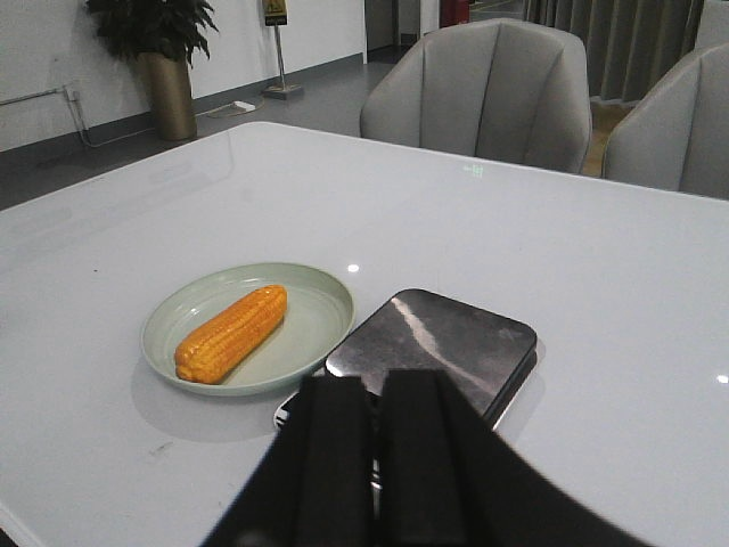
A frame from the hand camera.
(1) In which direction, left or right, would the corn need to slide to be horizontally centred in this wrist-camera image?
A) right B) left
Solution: A) right
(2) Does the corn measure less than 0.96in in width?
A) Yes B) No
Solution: B) No
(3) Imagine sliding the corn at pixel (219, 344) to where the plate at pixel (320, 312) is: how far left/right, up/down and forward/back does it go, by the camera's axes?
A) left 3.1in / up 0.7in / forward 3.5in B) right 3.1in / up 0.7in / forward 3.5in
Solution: B) right 3.1in / up 0.7in / forward 3.5in
